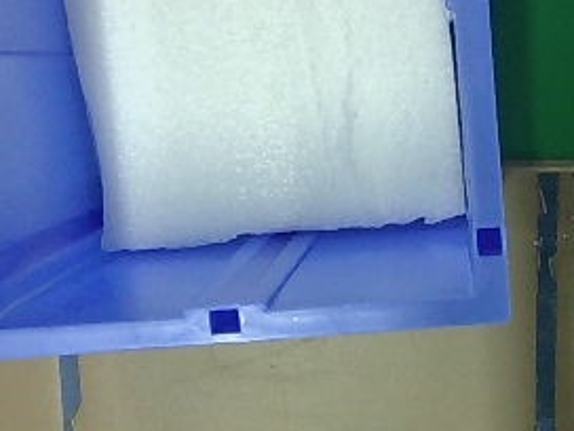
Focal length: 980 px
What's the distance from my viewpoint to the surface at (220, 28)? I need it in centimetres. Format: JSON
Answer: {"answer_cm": 43.5}
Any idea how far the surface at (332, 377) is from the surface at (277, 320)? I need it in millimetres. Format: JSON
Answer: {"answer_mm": 157}
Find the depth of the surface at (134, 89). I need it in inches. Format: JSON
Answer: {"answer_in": 17.5}
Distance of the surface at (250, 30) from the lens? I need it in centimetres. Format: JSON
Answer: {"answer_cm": 43.3}
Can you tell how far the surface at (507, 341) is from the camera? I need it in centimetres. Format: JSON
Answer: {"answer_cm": 47.3}
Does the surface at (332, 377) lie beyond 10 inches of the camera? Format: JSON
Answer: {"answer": true}
